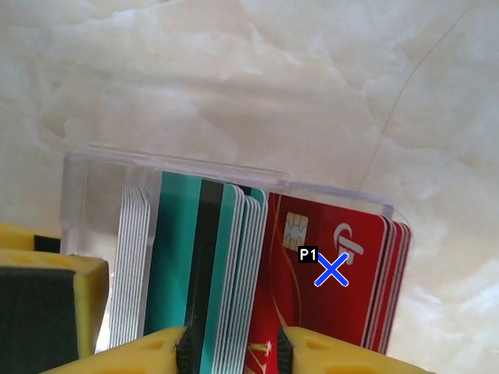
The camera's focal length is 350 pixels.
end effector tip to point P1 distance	3.3 cm
